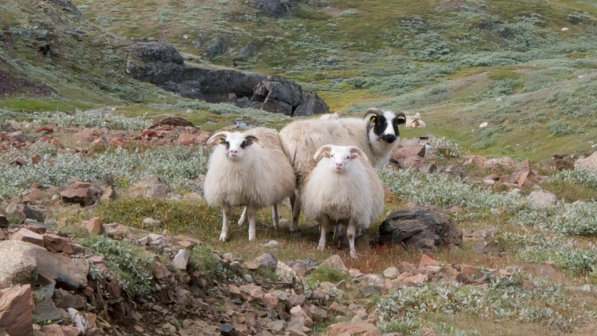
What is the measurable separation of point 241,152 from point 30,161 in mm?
7008

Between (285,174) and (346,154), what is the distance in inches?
61.0

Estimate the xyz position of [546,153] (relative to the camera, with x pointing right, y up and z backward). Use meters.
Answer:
(10.15, 0.59, -26.91)

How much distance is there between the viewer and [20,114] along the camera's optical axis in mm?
30359

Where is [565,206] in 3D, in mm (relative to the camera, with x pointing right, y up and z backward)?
(6641, -950, -16359)

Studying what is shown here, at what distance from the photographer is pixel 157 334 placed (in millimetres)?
6691

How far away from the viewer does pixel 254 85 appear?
6625 cm

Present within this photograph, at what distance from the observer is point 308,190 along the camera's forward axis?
1279 cm

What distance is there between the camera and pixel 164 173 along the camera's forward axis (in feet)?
56.2

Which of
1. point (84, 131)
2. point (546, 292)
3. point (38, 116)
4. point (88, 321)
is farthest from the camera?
point (38, 116)

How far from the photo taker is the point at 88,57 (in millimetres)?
46812

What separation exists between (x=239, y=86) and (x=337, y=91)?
15.9 meters

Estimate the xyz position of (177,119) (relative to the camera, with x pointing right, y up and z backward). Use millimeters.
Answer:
(-5034, 2023, -27312)

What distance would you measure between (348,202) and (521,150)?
18283 millimetres

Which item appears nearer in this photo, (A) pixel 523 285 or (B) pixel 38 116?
(A) pixel 523 285

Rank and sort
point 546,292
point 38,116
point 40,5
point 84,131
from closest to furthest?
point 546,292 → point 84,131 → point 38,116 → point 40,5

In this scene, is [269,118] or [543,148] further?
[269,118]

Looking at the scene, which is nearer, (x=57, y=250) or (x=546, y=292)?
(x=57, y=250)

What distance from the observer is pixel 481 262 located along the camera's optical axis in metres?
11.3

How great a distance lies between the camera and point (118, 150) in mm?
18797

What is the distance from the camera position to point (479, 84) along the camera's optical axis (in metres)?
51.8

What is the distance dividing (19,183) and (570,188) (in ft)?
48.9

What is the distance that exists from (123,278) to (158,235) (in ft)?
6.68
